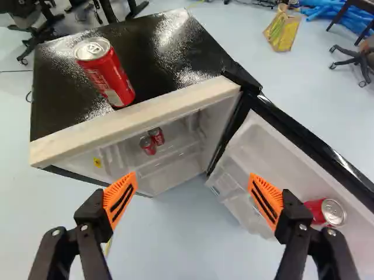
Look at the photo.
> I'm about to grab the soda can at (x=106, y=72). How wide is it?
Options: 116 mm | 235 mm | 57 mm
57 mm
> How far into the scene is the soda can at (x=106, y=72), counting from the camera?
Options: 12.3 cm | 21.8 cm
21.8 cm
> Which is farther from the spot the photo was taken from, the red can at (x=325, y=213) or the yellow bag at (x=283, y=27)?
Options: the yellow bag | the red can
the yellow bag
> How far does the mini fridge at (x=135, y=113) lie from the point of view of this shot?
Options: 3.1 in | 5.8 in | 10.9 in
10.9 in
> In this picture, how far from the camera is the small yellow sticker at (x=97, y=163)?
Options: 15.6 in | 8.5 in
15.6 in
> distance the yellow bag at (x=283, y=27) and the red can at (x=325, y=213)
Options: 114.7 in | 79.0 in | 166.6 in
79.0 in
